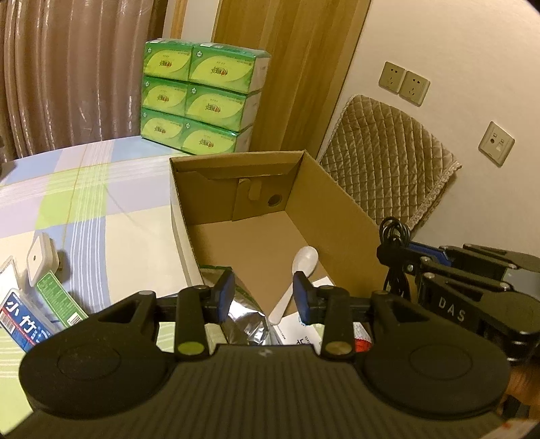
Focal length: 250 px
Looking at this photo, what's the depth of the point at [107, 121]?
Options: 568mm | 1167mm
1167mm
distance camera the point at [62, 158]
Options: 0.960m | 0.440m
0.440m
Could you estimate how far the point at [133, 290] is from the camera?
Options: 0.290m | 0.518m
0.290m
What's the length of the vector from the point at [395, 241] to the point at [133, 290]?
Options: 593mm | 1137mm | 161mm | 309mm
309mm
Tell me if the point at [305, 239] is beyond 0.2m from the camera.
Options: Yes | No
Yes
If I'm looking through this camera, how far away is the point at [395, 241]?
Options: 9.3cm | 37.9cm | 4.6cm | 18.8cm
18.8cm
